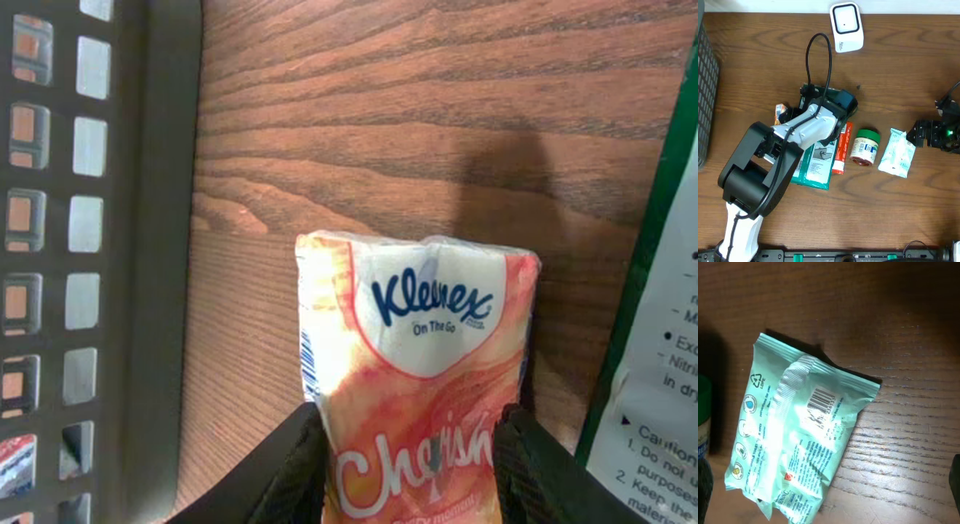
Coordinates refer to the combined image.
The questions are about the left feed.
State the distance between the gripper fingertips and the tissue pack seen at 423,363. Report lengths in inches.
The tissue pack seen at 423,363 is 0.8 inches away.
